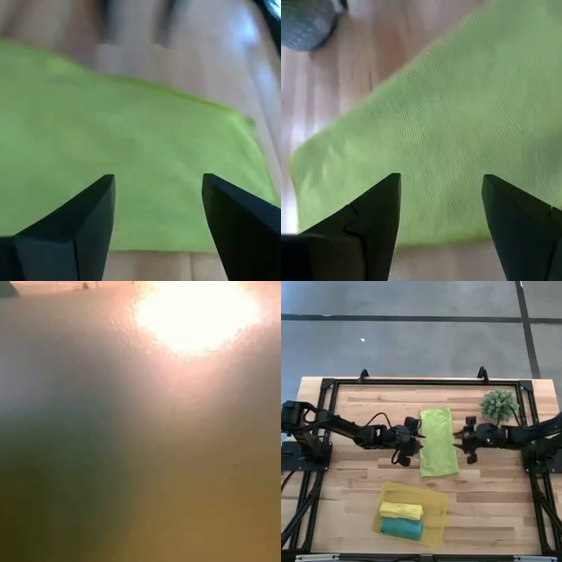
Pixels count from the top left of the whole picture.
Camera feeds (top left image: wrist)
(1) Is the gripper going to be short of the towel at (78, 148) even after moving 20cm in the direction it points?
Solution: nope
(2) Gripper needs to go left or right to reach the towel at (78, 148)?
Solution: left
